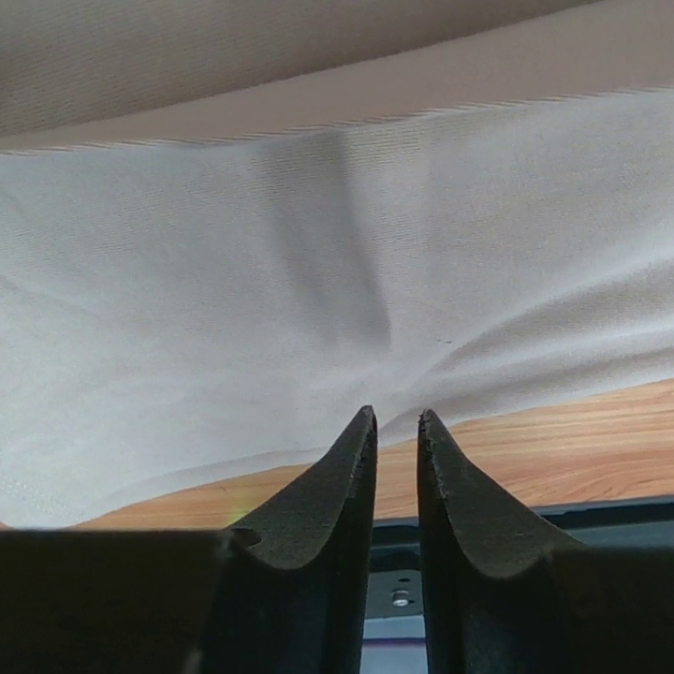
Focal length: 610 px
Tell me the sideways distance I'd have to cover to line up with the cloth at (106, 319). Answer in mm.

For the cloth at (106, 319): 80 mm left.

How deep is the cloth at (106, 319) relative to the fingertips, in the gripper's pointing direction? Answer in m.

0.029 m from the fingertips.

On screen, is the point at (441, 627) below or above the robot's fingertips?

The point at (441, 627) appears below the robot's fingertips in the photo.

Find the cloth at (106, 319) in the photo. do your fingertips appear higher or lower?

The fingertips are lower in the photo.

